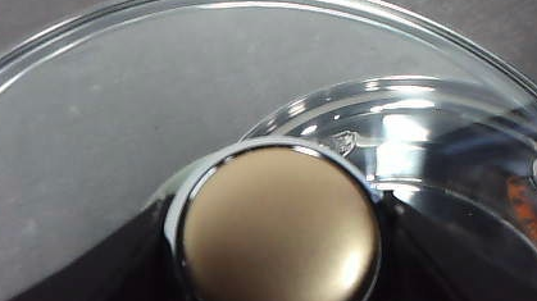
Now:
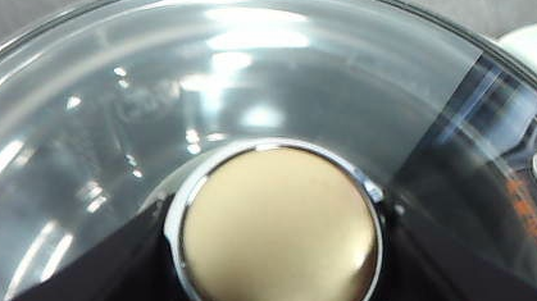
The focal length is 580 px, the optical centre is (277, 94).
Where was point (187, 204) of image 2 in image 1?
moved
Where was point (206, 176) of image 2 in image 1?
moved
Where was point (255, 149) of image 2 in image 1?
moved
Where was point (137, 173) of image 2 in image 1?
hidden
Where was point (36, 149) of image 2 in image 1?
hidden
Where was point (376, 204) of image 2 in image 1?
on the gripper
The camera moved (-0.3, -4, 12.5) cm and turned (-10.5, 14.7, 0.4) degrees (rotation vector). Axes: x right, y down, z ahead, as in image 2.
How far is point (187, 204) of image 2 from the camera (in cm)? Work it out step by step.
Match in image 1: it moved, so can't triangulate
Depth ~ 10.6 cm
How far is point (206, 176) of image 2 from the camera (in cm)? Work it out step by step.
Match in image 1: it moved, so can't triangulate
Depth ~ 11.0 cm
